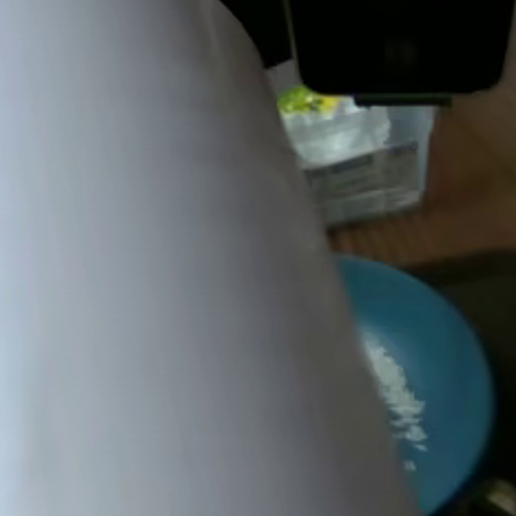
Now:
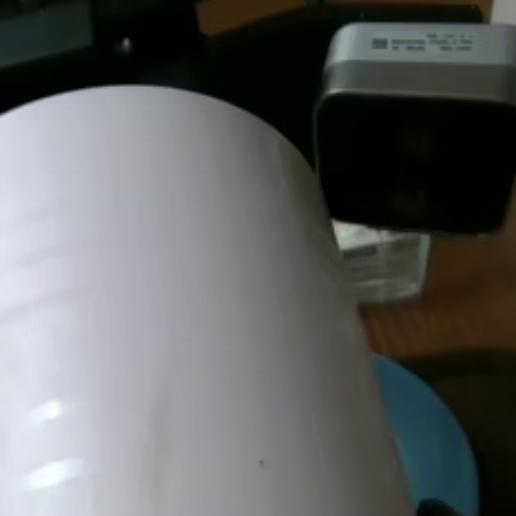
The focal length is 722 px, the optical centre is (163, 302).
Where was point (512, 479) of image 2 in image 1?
out of view
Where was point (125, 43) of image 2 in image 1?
moved
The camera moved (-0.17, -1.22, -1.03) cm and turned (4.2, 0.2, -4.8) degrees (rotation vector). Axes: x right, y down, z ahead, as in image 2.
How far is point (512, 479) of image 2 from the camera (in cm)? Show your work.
Same point in image 1: out of view, so can't triangulate
Estimated depth ≈ 42.6 cm
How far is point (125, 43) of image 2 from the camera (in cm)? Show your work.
Same point in image 1: it moved, so can't triangulate
Estimated depth ≈ 13.9 cm
